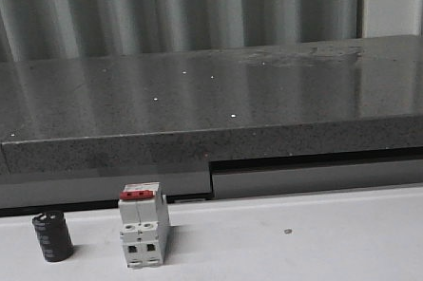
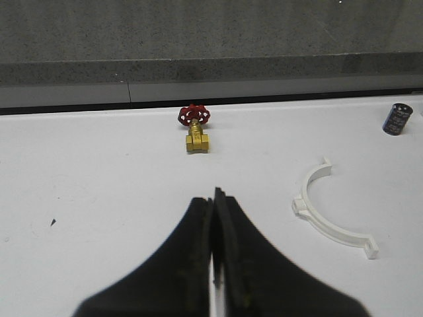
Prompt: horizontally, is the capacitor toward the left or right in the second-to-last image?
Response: left

